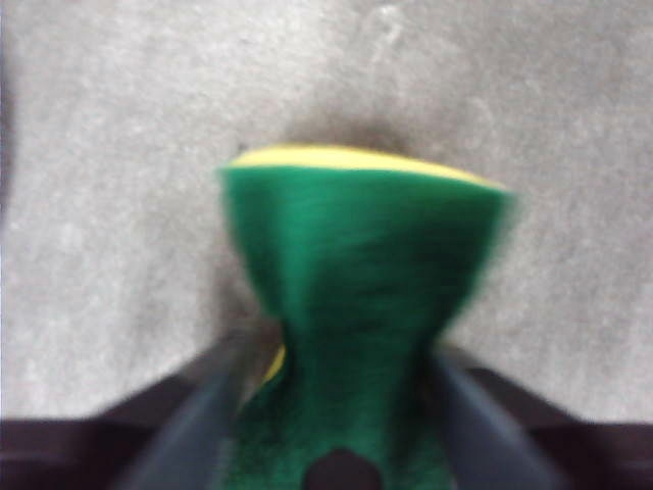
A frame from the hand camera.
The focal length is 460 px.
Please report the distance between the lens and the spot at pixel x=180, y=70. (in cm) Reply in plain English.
Relative to the camera, the spot at pixel x=180, y=70 sits at a depth of 13.3 cm.
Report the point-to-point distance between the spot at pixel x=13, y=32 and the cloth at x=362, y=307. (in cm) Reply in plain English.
The cloth at x=362, y=307 lies at a distance from the spot at pixel x=13, y=32 of about 12.7 cm.
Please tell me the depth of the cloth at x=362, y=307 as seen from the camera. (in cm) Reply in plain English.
The cloth at x=362, y=307 appears at a camera distance of 11.5 cm.
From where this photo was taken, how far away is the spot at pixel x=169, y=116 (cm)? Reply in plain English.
Judging by eye, the spot at pixel x=169, y=116 is 13.4 cm from the camera.
